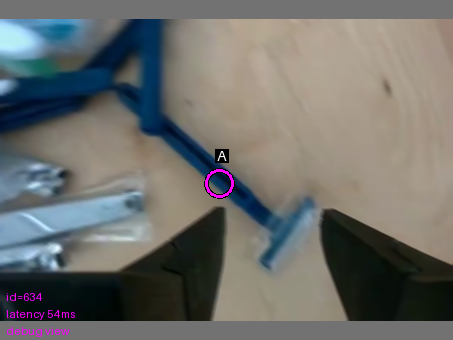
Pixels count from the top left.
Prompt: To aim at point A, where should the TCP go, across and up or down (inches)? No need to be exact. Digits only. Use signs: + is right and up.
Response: -1, 0

